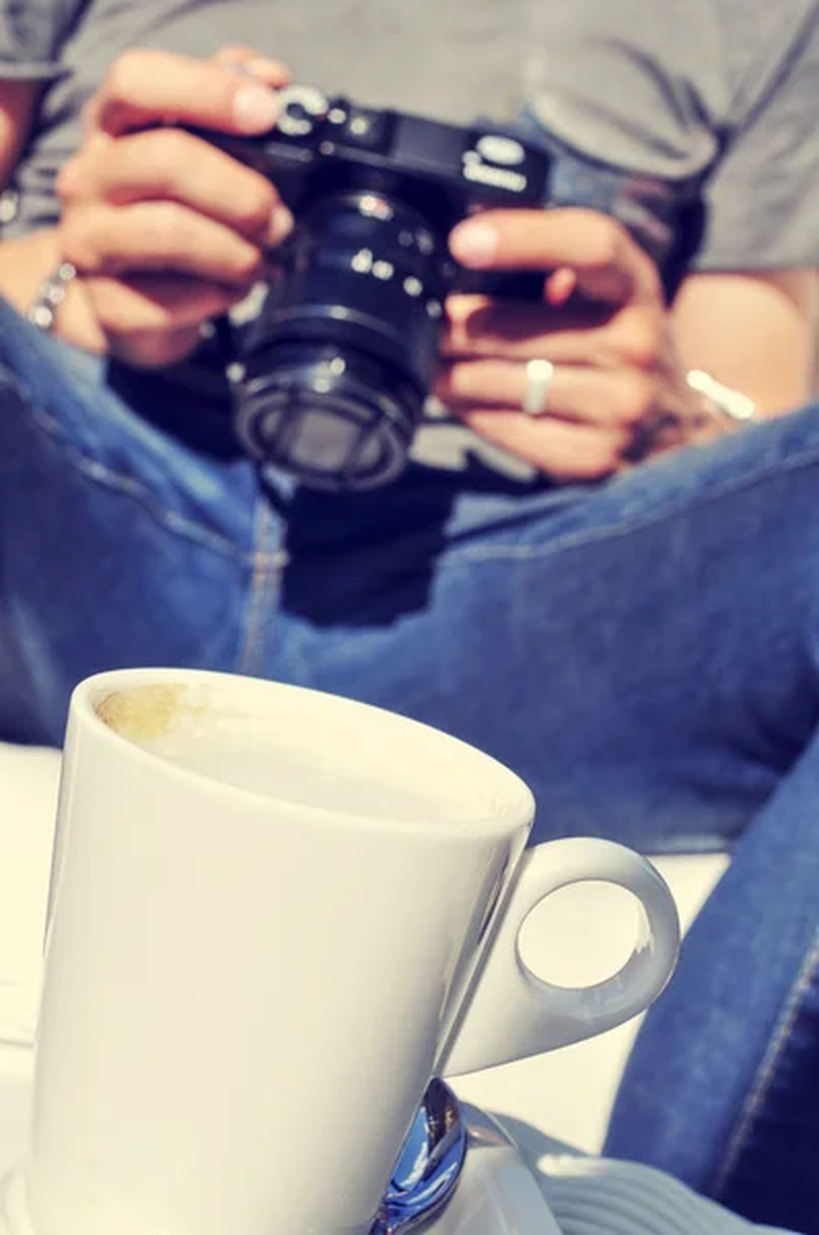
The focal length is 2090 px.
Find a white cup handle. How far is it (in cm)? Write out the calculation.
Pixel: (540, 1003)
Edge pixels: (459, 1075), (651, 865)
Size in the image = sqrt((651 - 459)^2 + (1075 - 865)^2) = 285 px
Actual size ≈ 4.8 cm
Distance from the camera = focal length * actual size / size in the image = 2090 * 4.8 / 285 = 35.2 cm
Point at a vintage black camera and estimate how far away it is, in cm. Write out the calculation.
Pixel: (361, 280)
Edge pixels: (303, 478), (410, 116)
Size in the image = sqrt((410 - 303)^2 + (478 - 116)^2) = 377 px
Actual size ≈ 9.3 cm
Distance from the camera = focal length * actual size / size in the image = 2090 * 9.3 / 377 = 51.6 cm
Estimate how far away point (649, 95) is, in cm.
63.6
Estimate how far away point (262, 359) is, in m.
0.500
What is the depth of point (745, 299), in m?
0.689
